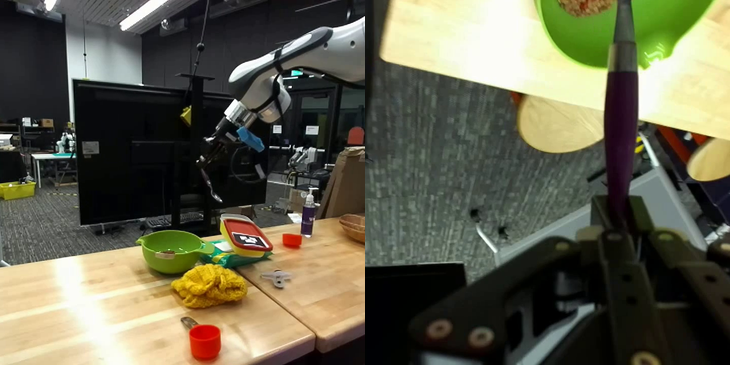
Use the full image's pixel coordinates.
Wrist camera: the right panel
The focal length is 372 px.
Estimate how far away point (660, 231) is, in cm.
13.3
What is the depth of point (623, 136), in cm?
15.7
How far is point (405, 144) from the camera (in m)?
1.775
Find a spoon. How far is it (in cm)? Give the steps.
Location: (621, 132)
Edge pixels: (603, 114), (637, 115)
Size in the image = sqrt((637 - 603)^2 + (115 - 114)^2) = 34 px
Real size: about 1.4 cm
Distance from the camera = focal length * real size / size in the image = 372 * 1.4 / 34 = 15.3 cm
